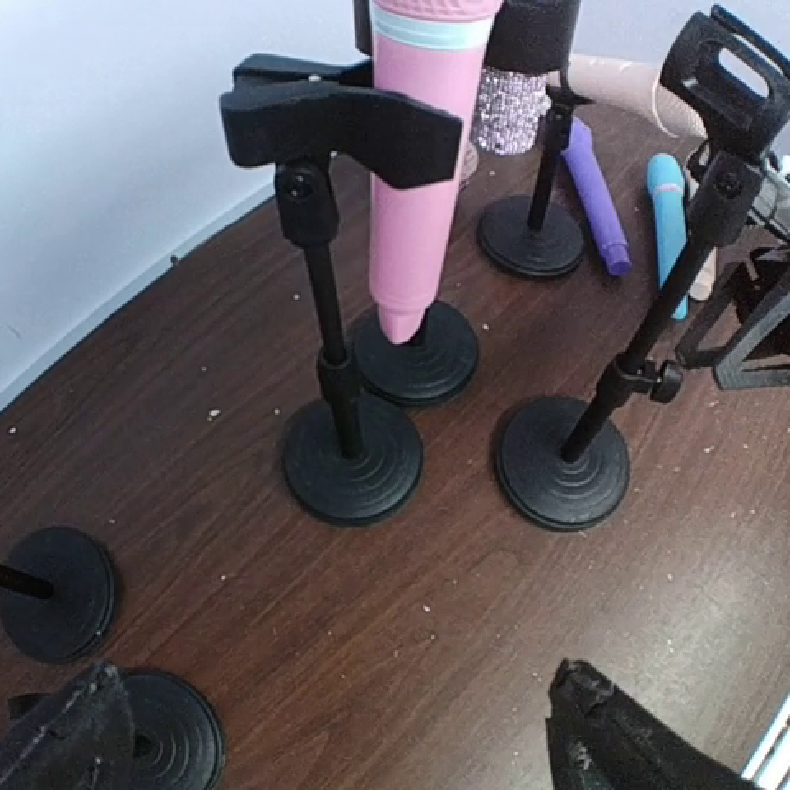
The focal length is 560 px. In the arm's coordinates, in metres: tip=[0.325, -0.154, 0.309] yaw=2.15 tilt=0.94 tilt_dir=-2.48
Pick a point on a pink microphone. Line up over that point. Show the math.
Pink microphone: pixel (430, 41)
Where the gripper would land: (388, 697)
Error right in the picture ≈ 0.030 m
Error up in the picture ≈ 0.150 m
Picture right, in the arm's axes = (cos(yaw), sin(yaw)) = (cos(2.15), sin(2.15)) = (-0.547, 0.837)
Picture up, in the arm's axes = (-sin(yaw), cos(yaw)) = (-0.837, -0.547)
Move = error right × picture right + error up × picture up = 0.030 × (-0.547, 0.837) + 0.150 × (-0.837, -0.547) = (-0.142, -0.057) m
Goal = tip + move = (0.325, -0.154) + (-0.142, -0.057) = (0.183, -0.211) m
Distance to move = √((-0.142)² + (-0.057)²) = 0.153 m
Lined up before the move (within 0.02 m)? 0.153 ≥ 0.02, so no
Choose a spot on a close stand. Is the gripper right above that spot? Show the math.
Close stand: pixel (562, 460)
Where the gripper would land: (388, 697)
Error right in the picture ≈ 0.139 m
Error up in the picture ≈ 0.166 m
Picture right, in the arm's axes = (cos(yaw), sin(yaw)) = (cos(2.15), sin(2.15)) = (-0.547, 0.837)
Picture up, in the arm's axes = (-sin(yaw), cos(yaw)) = (-0.837, -0.547)
Move = error right × picture right + error up × picture up = 0.139 × (-0.547, 0.837) + 0.166 × (-0.837, -0.547) = (-0.215, 0.026) m
Goal = tip + move = (0.325, -0.154) + (-0.215, 0.026) = (0.110, -0.128) m
Distance to move = √((-0.215)² + 0.026²) = 0.217 m
Lined up (within 0.02 m)? 0.217 ≥ 0.02, so no
